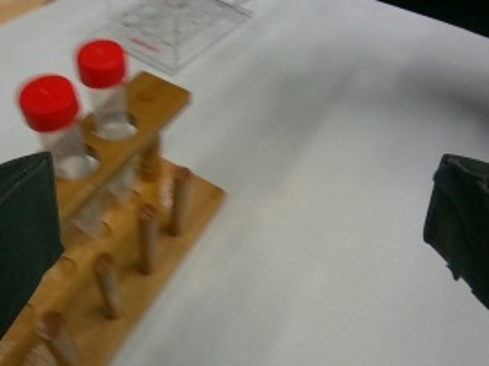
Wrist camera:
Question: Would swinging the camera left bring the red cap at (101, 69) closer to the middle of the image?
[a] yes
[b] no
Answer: a

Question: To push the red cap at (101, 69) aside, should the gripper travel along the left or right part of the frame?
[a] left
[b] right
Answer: a

